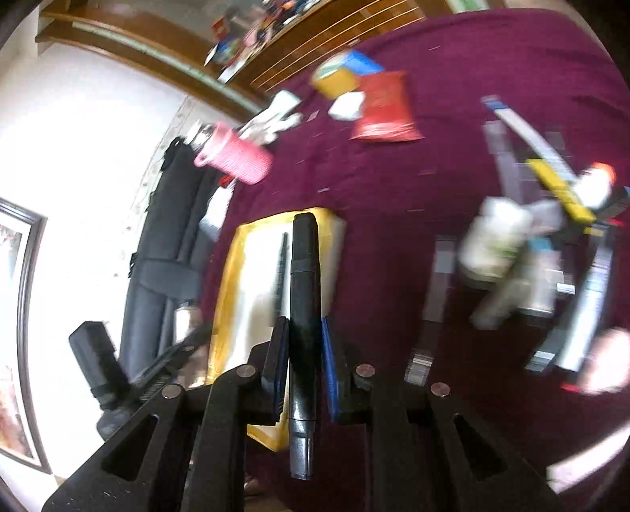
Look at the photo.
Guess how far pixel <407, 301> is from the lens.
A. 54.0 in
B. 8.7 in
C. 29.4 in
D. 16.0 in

B.

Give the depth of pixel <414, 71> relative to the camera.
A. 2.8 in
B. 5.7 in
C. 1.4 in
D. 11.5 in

D.

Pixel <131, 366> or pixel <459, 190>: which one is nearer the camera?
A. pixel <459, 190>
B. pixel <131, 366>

A.

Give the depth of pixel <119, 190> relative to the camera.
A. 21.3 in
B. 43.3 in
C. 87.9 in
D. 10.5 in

B.

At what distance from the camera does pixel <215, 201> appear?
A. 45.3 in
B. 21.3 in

A.

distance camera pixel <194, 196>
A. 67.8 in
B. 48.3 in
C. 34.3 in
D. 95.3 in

B.

